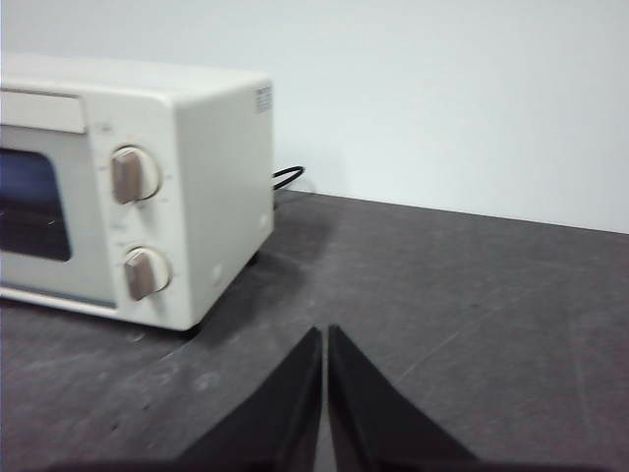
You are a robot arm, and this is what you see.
Prompt: Please determine how far apart point (430,423) and point (444,190) are. Measure in cm. Just the number.
Response: 66.1

Prompt: Estimate the distance between the camera and point (601,375). Measure in cm. Just the number.
Response: 37.3

Prompt: Please identify which of point (610,172) and point (430,423) is nearest the camera.
Response: point (430,423)

Prompt: Tell me how far into the scene point (317,348) sits, measured from the camera. Measure in cm. Just the number.
Response: 10.8

Prompt: What's the distance from my viewpoint to point (233,243), in cm? Just the number.
Response: 40.5

Prompt: Guess how far point (444,190) is from the lens. Measure in cm. Just the number.
Response: 70.5

